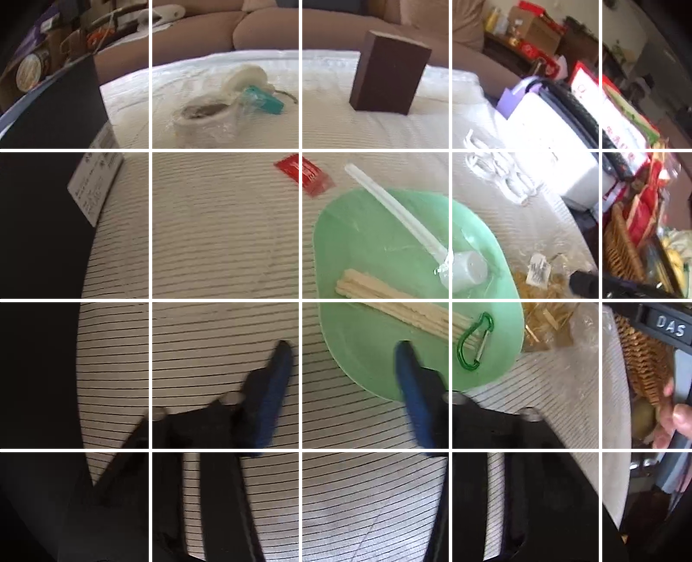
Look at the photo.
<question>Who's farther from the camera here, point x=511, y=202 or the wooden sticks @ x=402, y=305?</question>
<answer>point x=511, y=202</answer>
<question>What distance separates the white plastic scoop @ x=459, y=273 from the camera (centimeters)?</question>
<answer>15.3</answer>
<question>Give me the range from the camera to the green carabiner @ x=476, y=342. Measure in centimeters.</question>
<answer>14.9</answer>
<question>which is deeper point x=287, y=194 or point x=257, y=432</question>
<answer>point x=287, y=194</answer>
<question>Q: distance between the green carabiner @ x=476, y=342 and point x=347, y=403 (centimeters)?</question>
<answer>8.8</answer>
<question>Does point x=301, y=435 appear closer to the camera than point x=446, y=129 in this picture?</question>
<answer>Yes</answer>
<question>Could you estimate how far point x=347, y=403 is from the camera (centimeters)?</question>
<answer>12.7</answer>
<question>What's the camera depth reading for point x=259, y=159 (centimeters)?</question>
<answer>18.9</answer>
